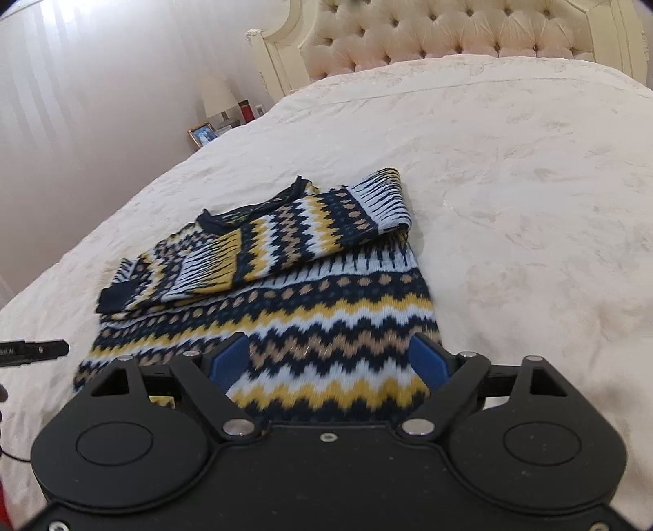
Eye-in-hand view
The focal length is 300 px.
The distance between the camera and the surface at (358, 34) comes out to 96 centimetres.
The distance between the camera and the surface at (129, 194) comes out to 128 centimetres.
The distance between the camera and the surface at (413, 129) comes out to 51 centimetres.
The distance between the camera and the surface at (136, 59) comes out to 108 centimetres.
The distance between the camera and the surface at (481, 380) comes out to 7 centimetres.
